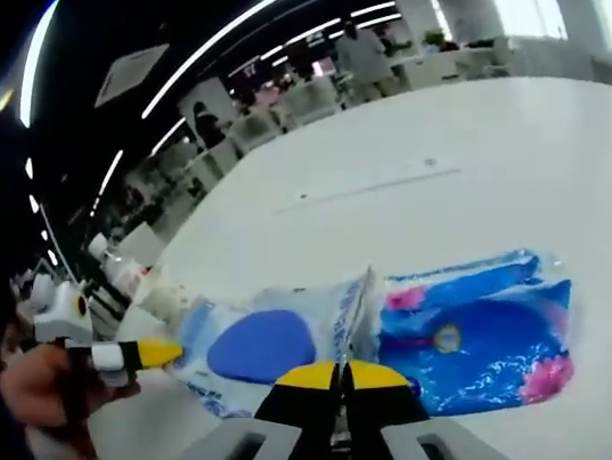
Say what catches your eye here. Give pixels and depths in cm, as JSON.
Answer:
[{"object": "packet", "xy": [268, 344], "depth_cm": 16.0}]

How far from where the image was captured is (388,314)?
137 millimetres

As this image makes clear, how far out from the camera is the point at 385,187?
0.299 m

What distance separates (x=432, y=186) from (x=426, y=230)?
2.99 inches

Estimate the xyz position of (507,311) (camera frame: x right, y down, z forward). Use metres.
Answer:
(0.119, 0.047, 0.101)

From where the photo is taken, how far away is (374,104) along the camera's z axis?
0.708 metres

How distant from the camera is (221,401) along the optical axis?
147 millimetres

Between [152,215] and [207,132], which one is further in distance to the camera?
[152,215]

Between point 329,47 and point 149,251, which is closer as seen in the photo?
point 149,251

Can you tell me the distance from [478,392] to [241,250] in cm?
34.7

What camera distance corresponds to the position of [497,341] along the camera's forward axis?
3.86 inches

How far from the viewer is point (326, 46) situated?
2285 mm

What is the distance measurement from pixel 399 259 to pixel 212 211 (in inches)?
21.21

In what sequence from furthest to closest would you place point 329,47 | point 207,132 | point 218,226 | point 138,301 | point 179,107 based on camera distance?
point 179,107, point 207,132, point 329,47, point 218,226, point 138,301

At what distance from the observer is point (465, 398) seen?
0.090 meters

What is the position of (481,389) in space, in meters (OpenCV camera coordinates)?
(0.097, 0.091, 0.087)

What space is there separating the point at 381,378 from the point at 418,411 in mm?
25

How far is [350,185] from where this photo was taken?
34.9 centimetres
